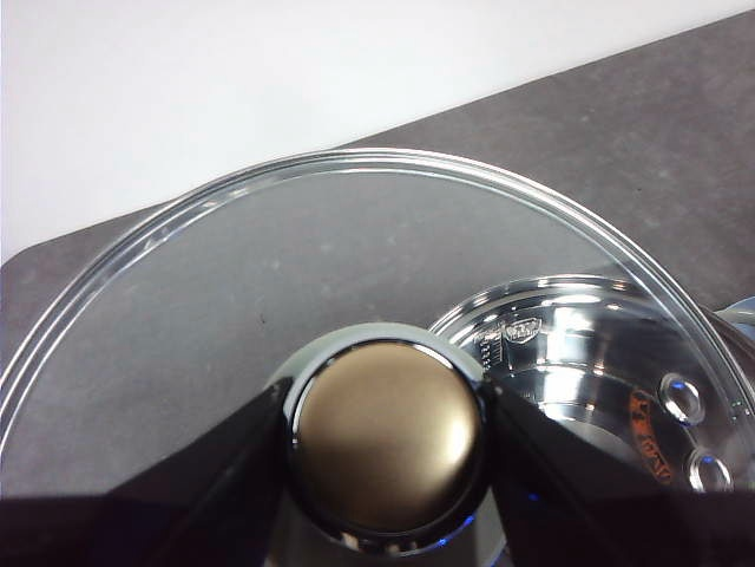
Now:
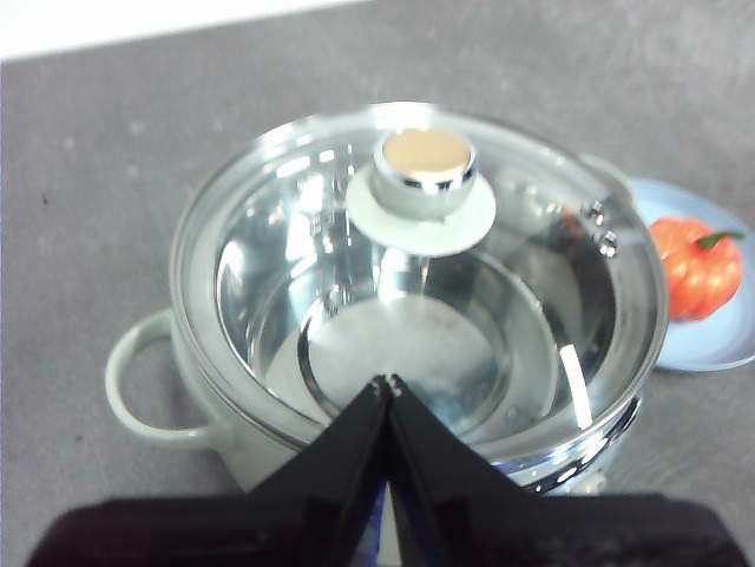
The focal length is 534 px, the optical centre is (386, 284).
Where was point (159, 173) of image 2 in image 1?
[346, 285]
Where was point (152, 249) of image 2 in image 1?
hidden
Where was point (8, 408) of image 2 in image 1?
hidden
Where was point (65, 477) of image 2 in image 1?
out of view
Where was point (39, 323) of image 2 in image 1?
hidden
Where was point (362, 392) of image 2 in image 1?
on the gripper
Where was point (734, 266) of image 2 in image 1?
out of view
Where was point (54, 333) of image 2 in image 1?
hidden
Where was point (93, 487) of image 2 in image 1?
out of view
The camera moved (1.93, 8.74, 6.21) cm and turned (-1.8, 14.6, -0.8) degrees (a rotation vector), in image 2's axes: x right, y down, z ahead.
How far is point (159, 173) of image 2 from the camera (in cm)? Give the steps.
Same point in image 1: (346, 285)
Lens distortion: small
Without the rotation = (346, 285) rotated by (1.8, -14.6, 0.8) degrees = (203, 266)
Shift in y = 266 - 173 = 93 px
Pixels from centre = 266 - 284 = -18 px
Depth = (focal length × move down - pixels from centre × move ahead) / shift = (534 × 8.74 - (-18) × 6.21) / 93 = (4667.16 - (-111.78)) / 93 = 4778.94 / 93 = 51.4 cm
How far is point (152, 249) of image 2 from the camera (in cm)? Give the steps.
Same point in image 1: hidden, so can't triangulate
Estimated depth ≈ 45.0 cm
